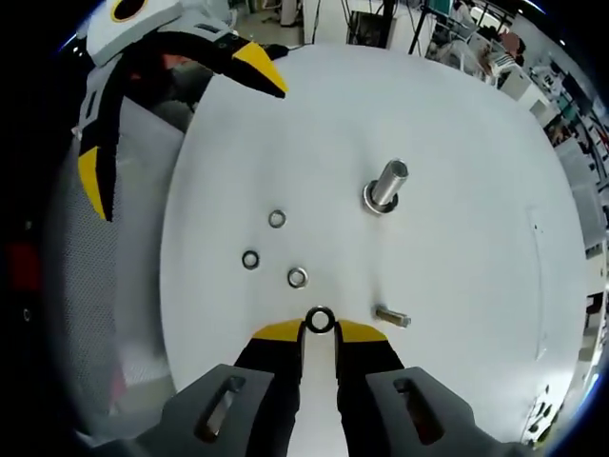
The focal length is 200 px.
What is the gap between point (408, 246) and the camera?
18.6 centimetres

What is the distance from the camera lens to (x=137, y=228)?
177 mm

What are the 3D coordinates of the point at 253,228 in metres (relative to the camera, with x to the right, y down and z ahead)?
(-0.057, -0.005, 0.195)

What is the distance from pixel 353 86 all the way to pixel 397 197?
0.702ft

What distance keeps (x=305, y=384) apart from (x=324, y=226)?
0.156m

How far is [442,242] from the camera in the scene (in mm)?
186

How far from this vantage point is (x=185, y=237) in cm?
19.4

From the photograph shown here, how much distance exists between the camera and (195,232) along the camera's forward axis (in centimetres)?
19.5

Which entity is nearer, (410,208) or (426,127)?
(410,208)

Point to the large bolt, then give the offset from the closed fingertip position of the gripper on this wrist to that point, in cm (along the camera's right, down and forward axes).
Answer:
(384, 186), offset (5.5, -10.0, 2.8)

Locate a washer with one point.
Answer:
[319, 320]

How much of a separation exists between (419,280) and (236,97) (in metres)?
0.358

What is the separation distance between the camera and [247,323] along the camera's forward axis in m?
0.170

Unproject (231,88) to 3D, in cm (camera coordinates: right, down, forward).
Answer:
(-14.0, -25.3, 26.6)

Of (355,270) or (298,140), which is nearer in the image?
(355,270)

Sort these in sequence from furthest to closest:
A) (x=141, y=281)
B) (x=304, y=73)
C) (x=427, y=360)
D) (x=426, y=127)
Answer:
(x=304, y=73)
(x=426, y=127)
(x=141, y=281)
(x=427, y=360)

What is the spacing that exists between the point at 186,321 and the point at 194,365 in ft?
0.168

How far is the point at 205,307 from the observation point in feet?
0.571

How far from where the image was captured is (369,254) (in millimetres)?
185
